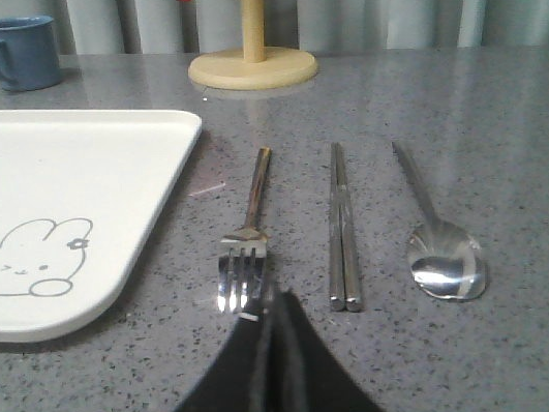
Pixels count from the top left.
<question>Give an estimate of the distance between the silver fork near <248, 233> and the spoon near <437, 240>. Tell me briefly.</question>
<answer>Best guess: 10.1 cm.</answer>
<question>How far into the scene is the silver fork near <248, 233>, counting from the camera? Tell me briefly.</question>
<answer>26.1 cm, roughly.</answer>
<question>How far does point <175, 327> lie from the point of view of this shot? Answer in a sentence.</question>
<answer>Point <175, 327> sits about 22.4 cm away.</answer>
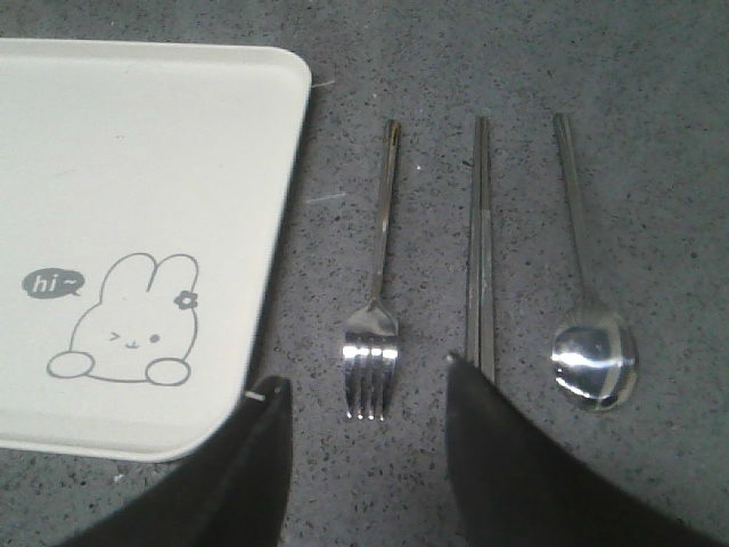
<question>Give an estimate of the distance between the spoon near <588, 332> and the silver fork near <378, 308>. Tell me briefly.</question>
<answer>Best guess: 9.9 cm.</answer>
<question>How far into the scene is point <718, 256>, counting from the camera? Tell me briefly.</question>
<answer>28.4 cm, roughly.</answer>
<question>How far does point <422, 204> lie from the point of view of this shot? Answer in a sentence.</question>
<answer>Point <422, 204> sits about 31.1 cm away.</answer>
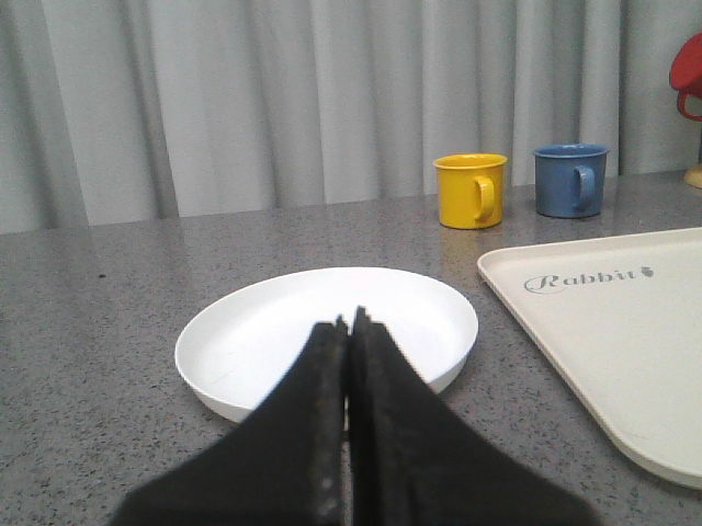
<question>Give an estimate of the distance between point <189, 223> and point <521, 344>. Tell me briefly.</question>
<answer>Best guess: 49.1 cm.</answer>
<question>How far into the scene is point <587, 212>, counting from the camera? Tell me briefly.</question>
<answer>56.6 cm, roughly.</answer>
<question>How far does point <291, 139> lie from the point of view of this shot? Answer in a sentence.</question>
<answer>Point <291, 139> sits about 71.8 cm away.</answer>
